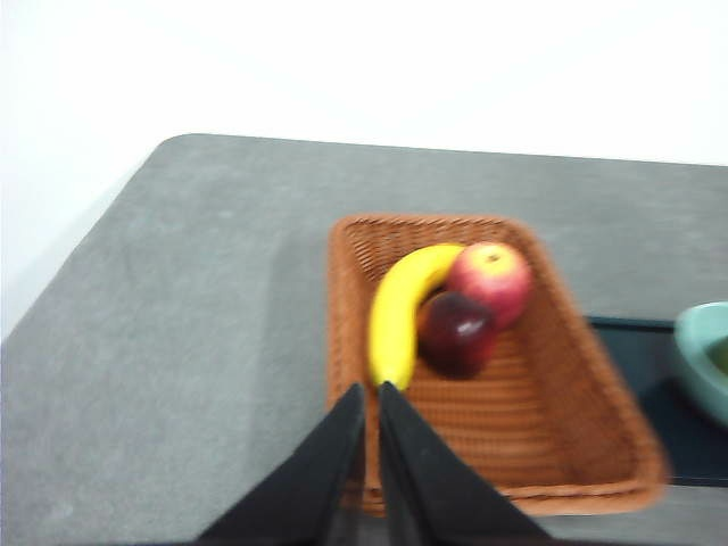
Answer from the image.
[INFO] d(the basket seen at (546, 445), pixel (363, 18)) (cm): 56
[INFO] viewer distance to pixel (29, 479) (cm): 34
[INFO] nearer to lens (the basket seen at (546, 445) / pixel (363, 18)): basket seen at (546, 445)
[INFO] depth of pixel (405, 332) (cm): 40
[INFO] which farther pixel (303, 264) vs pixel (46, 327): pixel (303, 264)
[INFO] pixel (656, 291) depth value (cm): 54
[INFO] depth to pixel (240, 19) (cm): 66
